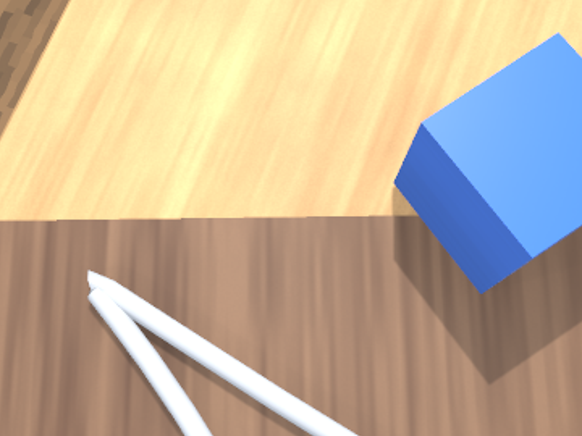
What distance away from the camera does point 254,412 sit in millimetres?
198

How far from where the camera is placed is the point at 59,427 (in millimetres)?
195

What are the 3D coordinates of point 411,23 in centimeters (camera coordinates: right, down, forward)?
(3.8, -6.2, 24.0)

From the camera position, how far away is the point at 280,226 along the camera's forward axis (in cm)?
21.6

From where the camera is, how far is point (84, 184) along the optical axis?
0.723 feet

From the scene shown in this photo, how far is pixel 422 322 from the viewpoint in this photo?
0.682ft

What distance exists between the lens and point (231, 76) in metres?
0.233

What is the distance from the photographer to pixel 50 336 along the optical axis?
8.01 inches

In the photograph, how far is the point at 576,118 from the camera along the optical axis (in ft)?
0.597

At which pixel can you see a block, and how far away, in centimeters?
(526,162), 17.8 centimeters

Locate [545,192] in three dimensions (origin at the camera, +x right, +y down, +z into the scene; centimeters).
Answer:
(6.0, -0.5, 17.6)
